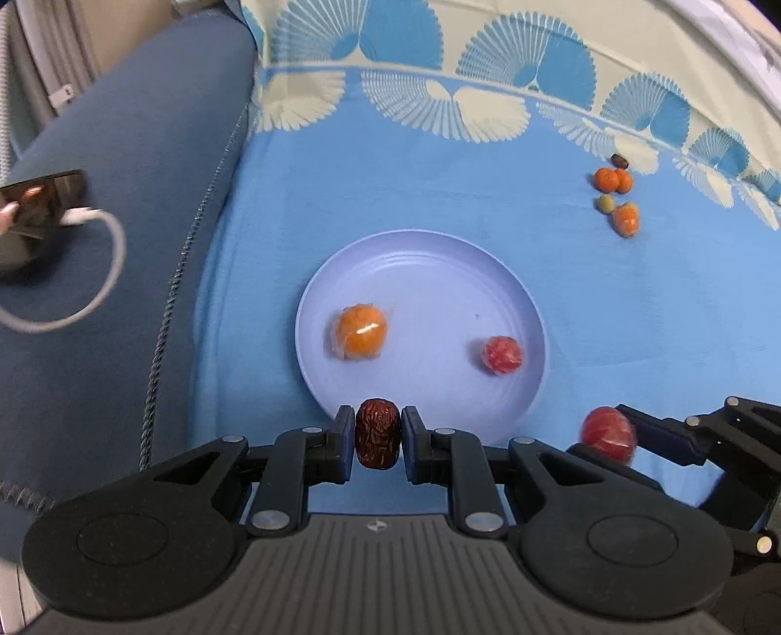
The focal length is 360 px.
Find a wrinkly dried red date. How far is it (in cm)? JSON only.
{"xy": [377, 434], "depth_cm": 13.1}
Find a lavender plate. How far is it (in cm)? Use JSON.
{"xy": [419, 254], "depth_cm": 32.5}
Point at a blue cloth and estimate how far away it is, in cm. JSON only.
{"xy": [439, 185], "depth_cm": 39.6}
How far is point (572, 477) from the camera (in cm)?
7.6
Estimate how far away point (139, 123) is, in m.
0.217
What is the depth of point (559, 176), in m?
0.429
